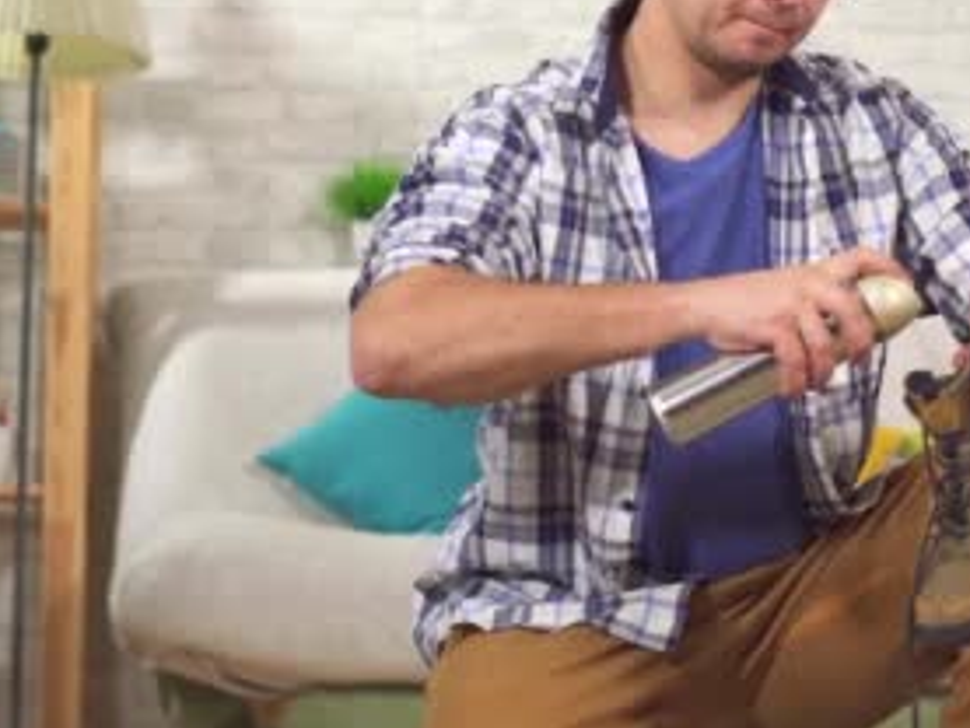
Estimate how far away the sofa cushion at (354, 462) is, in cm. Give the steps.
Edge pixels: (264, 449), (474, 480)
Actual span: about 36.2 cm
Span in the image = sqrt((474 - 264)^2 + (480 - 449)^2) = 212 px
Focal length: about 2480 px
Distance from the camera = focal length * actual span / span in the image = 2480 * 36.2 / 212 = 423.5 cm
